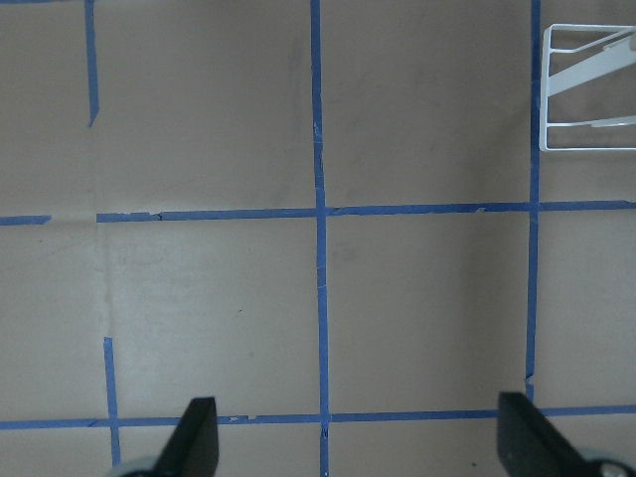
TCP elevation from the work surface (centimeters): 36
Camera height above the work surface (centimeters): 51
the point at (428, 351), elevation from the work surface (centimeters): 0
